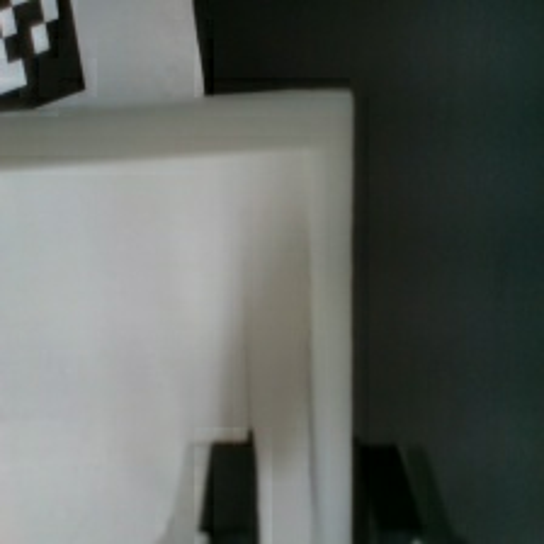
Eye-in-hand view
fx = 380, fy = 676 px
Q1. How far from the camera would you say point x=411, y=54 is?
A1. 17.7 cm

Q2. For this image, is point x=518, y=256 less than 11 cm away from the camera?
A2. nope

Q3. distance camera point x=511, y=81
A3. 18.1 cm

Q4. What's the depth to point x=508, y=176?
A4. 18.6 cm

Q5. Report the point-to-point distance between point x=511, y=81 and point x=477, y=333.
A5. 7.0 cm

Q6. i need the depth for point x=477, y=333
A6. 19.6 cm

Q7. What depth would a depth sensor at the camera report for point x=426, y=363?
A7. 19.7 cm

